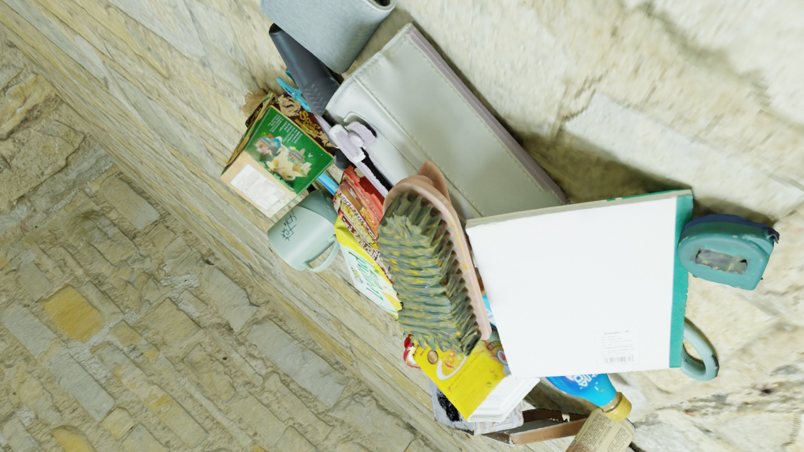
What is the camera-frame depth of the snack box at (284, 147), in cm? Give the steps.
Edge pixels: (312, 114), (243, 198)
Physical size across the view ≈ 13.2 cm
Size in the image = √((312 - 243)² + (198 - 114)²) = 109 px
Focal length ≈ 580 px
Distance from the camera = focal length · physical size / size in the image = 580 · 13.2 / 109 = 70.2 cm
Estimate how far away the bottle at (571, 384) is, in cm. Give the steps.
Edge pixels: (488, 317), (630, 410)
Physical size across the view ≈ 18.9 cm
Size in the image = √((630 - 488)² + (410 - 317)²) = 170 px
Distance from the camera = focal length · physical size / size in the image = 580 · 18.9 / 170 = 64.5 cm
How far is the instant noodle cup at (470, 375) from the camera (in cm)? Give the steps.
Edge pixels: (415, 344), (487, 421)
Physical size across the view ≈ 12.4 cm
Size in the image = √((487 - 415)² + (421 - 344)²) = 105 px
Distance from the camera = focal length · physical size / size in the image = 580 · 12.4 / 105 = 68.5 cm
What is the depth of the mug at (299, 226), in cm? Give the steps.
Edge pixels: (315, 189), (315, 272)
Physical size across the view ≈ 12.6 cm
Size in the image = 272 - 189 = 83 px
Distance from the camera = focal length · physical size / size in the image = 580 · 12.6 / 83 = 88.0 cm
